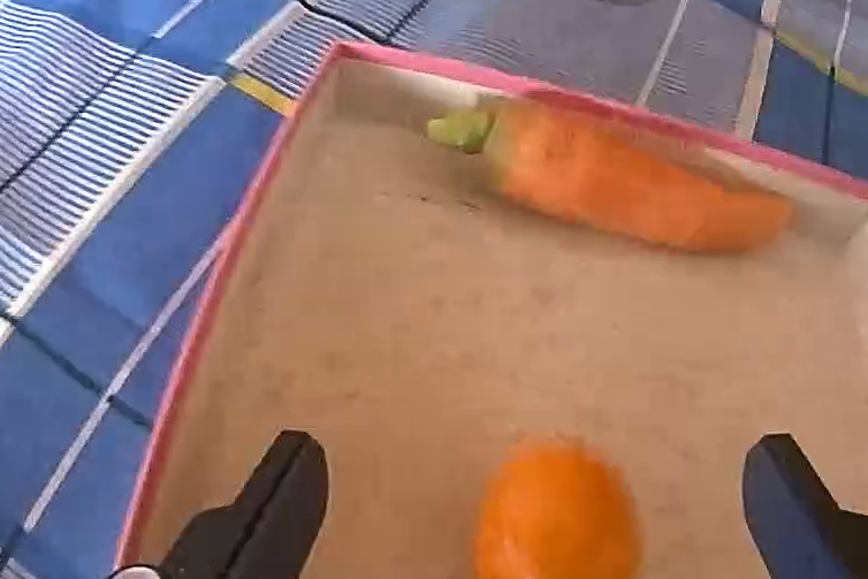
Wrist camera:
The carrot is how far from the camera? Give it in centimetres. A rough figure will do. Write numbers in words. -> nineteen centimetres
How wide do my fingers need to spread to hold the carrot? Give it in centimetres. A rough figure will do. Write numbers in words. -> three centimetres
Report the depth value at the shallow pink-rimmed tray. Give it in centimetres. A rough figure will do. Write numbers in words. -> eighteen centimetres
